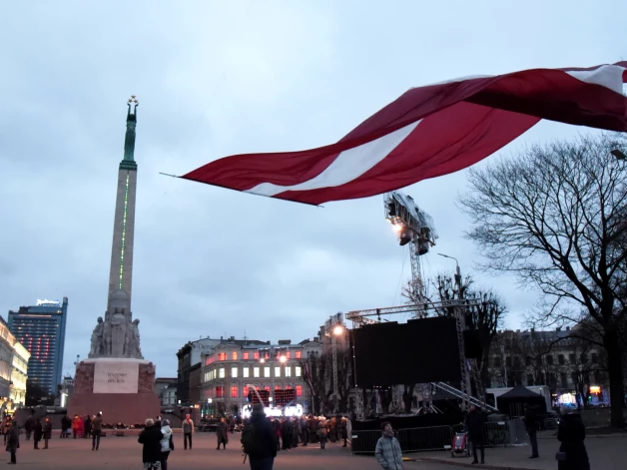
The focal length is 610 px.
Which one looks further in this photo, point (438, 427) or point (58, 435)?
point (58, 435)

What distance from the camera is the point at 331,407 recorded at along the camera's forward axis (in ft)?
240

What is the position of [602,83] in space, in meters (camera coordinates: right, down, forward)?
(3.66, -1.92, 7.77)

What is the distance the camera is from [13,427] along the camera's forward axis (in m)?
19.0

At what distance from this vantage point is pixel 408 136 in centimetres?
852

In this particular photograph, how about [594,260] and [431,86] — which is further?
[594,260]

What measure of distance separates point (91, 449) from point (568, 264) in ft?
70.9

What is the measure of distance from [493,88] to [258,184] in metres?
3.20

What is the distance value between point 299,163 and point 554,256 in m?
22.0

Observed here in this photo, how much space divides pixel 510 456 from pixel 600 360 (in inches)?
1640

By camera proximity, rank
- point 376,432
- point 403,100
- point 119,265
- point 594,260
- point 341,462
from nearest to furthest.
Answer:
point 403,100, point 341,462, point 376,432, point 594,260, point 119,265

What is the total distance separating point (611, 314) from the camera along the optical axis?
26901 mm

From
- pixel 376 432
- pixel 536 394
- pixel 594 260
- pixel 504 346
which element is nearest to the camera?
pixel 376 432

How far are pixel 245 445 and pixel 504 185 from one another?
74.1 feet

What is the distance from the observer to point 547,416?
3670cm

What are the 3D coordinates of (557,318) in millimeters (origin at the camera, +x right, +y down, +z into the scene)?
(10764, 3696, 27014)

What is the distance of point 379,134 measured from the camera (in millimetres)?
7456

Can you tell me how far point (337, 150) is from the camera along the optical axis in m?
7.64

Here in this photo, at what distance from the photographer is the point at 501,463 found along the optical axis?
673 inches

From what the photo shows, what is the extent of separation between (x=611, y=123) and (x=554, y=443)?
1882cm

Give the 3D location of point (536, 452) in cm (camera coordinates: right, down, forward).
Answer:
(650, 634, 1785)

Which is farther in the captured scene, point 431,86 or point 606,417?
point 606,417

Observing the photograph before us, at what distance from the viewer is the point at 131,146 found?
5253cm
